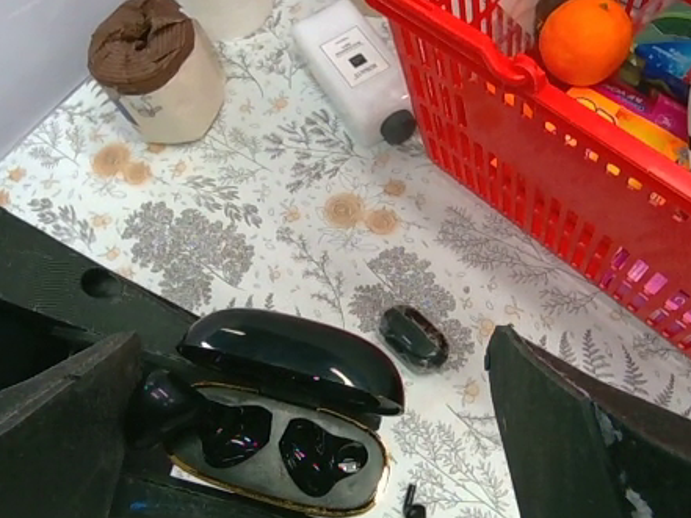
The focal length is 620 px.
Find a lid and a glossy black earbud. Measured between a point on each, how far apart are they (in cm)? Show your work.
Lid: pixel (304, 362), depth ≈ 13.4 cm
Glossy black earbud: pixel (321, 459), depth ≈ 14.0 cm
Offset across the image ≈ 2.3 cm
Depth offset = 14.0 − 13.4 = 0.6 cm
Straight-line distance = √(offset across the image² + depth offset²) = √(2.3² + 0.6²) = 2.4 cm
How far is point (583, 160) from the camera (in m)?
0.389
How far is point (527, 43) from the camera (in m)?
0.593
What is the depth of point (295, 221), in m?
0.622
